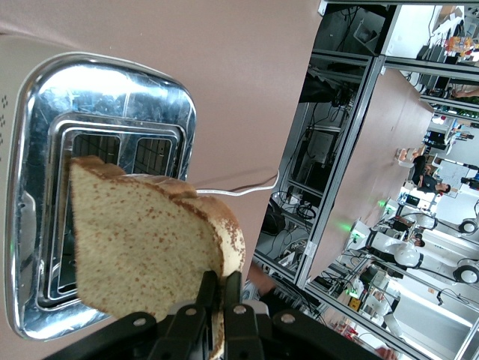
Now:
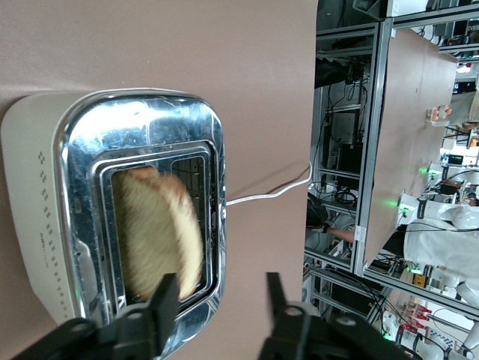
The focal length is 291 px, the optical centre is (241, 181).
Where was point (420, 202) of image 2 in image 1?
[372, 232]
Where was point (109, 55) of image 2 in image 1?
[102, 17]
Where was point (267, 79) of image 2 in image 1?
[255, 82]
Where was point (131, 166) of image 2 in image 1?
[96, 133]
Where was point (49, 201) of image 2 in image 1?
[4, 146]
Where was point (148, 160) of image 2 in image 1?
[115, 131]
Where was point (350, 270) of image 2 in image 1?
[294, 281]
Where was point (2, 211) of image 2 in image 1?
out of view
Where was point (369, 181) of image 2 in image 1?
[330, 201]
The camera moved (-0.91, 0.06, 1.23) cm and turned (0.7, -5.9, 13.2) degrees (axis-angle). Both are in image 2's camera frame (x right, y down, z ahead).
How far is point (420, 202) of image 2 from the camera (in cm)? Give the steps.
Same point in image 1: (372, 232)
Lens distortion: small
Corrected for the turn = (372, 232) rotated by (-0.7, 5.9, -13.2) degrees = (419, 202)
Shift in x = 419 - 420 = -1 px, too small to triangulate
Depth ~ 182.6 cm
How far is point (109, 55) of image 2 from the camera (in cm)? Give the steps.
Same point in image 1: (102, 17)
Lens distortion: small
Corrected for the turn = (102, 17) rotated by (-0.7, 5.9, -13.2) degrees = (107, 60)
Shift in y = 60 - 55 = 5 px, too small to triangulate
Depth ~ 35.6 cm
